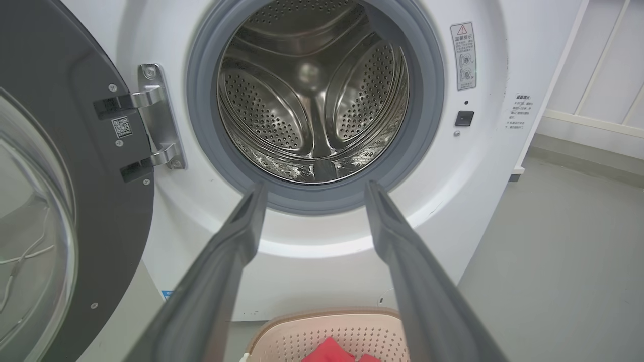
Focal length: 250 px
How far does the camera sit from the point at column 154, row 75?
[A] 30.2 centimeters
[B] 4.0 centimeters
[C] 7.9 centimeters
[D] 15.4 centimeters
[A] 30.2 centimeters
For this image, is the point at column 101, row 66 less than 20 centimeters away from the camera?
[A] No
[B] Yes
[A] No
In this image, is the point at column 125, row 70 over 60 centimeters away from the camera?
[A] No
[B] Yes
[A] No
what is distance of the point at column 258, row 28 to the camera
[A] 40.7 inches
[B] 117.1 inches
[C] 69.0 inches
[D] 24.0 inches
[D] 24.0 inches
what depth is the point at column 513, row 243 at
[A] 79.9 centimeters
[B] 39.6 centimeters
[A] 79.9 centimeters
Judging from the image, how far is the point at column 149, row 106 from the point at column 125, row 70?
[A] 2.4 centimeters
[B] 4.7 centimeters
[B] 4.7 centimeters
